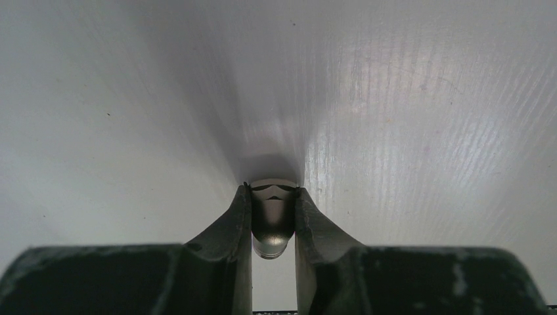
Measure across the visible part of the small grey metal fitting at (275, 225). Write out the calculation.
Actual size: about 4.1 cm
Edges: (274, 179), (276, 257)
Size in the image = sqrt((276 - 274)^2 + (257 - 179)^2) = 78 px
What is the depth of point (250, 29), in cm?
9.1
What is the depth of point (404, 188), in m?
0.152
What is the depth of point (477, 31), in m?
0.089
